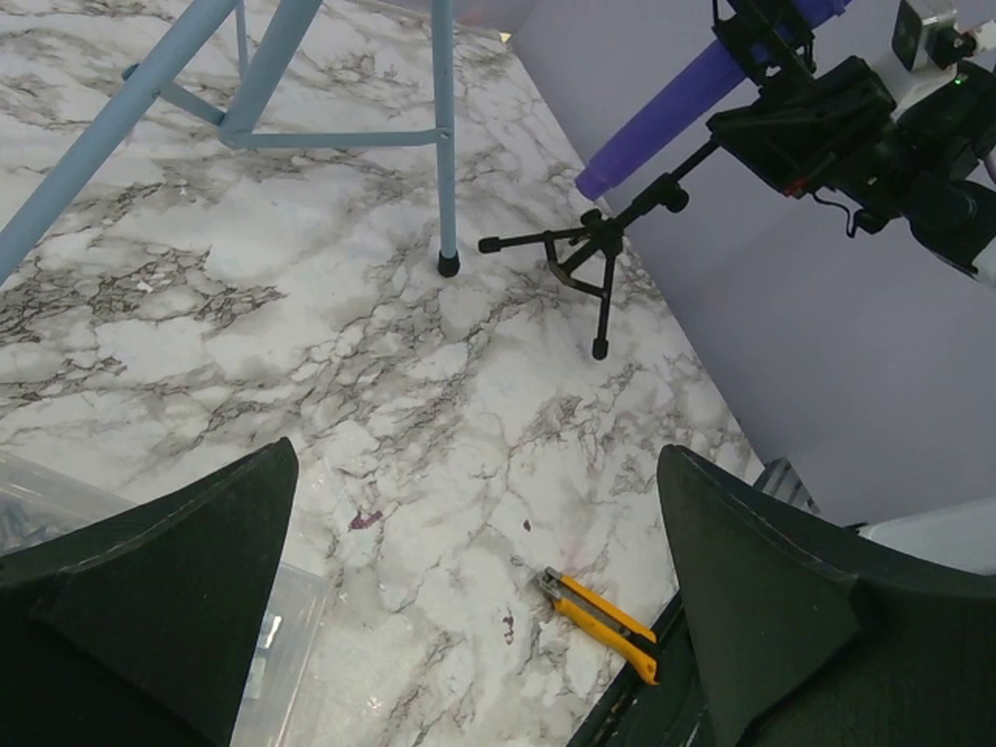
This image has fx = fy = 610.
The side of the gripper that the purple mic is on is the right.
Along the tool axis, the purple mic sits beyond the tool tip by 34.4 cm.
